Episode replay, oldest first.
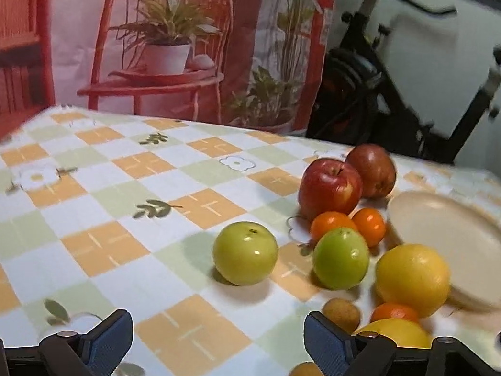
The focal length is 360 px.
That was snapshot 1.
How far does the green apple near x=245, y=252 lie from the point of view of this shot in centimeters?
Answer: About 24.5 cm from the camera.
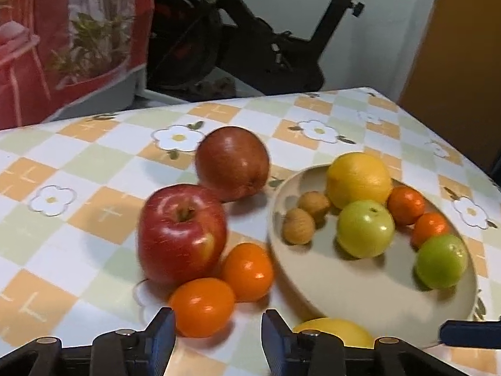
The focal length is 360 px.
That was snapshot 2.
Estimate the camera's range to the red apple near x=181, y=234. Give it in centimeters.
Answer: Roughly 21.2 cm from the viewpoint.
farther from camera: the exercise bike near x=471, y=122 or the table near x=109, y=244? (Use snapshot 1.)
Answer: The exercise bike is the farther one.
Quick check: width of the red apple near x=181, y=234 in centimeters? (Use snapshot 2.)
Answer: It measures about 5.8 cm.
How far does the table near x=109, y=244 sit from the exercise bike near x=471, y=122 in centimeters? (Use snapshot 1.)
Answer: It's about 125.3 cm.
